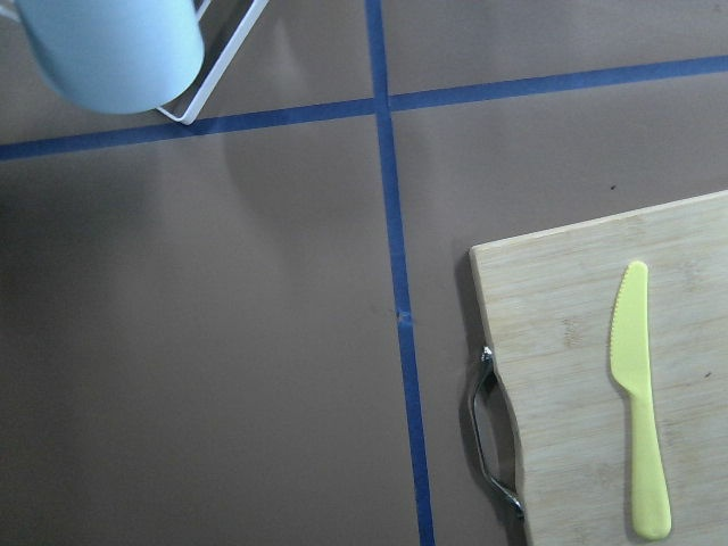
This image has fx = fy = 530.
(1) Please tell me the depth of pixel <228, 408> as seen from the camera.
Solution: It's roughly 336 mm from the lens.
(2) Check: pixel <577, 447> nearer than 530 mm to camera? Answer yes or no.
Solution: Yes.
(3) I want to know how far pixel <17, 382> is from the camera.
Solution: 337 mm.
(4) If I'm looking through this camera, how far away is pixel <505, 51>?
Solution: Pixel <505, 51> sits about 315 mm away.
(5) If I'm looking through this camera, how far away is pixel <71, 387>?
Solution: About 337 mm from the camera.
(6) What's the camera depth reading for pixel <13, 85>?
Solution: It's about 324 mm away.
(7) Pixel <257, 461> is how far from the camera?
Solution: Roughly 339 mm from the viewpoint.
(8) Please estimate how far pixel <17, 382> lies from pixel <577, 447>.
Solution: I get 352 mm.
